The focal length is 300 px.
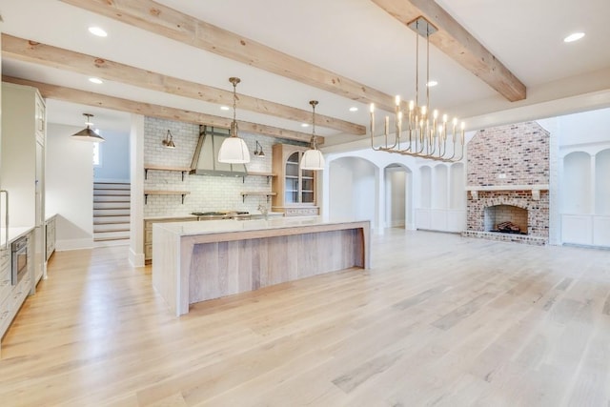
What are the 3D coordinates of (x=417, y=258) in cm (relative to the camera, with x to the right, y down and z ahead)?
(213, 104, 560)

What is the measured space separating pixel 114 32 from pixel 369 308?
3.68 meters

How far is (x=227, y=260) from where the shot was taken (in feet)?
11.6

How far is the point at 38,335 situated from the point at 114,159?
904 cm

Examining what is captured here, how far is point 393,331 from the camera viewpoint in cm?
262

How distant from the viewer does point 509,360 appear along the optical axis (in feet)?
7.10

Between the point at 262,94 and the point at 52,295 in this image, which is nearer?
the point at 52,295

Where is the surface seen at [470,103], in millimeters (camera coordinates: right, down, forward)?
(2647, -1602, 4758)

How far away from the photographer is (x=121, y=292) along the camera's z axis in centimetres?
365

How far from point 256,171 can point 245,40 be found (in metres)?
4.21

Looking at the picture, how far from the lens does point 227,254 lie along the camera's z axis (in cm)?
353

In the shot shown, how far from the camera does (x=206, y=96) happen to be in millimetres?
4172

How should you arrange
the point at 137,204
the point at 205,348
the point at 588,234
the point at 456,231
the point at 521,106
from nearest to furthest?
the point at 205,348, the point at 521,106, the point at 137,204, the point at 588,234, the point at 456,231

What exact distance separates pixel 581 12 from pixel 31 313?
569cm

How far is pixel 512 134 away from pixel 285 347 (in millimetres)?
8647

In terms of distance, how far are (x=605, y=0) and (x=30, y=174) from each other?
19.1ft

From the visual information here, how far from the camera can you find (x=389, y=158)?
9.73 metres

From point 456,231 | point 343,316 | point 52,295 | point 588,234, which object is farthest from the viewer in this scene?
point 456,231

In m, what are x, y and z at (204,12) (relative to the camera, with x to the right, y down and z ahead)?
(-0.83, -1.58, 2.47)

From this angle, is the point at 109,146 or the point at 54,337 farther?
the point at 109,146

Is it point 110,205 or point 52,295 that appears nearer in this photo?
point 52,295

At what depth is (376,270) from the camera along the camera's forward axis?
15.5ft

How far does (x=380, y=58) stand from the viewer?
3322 millimetres
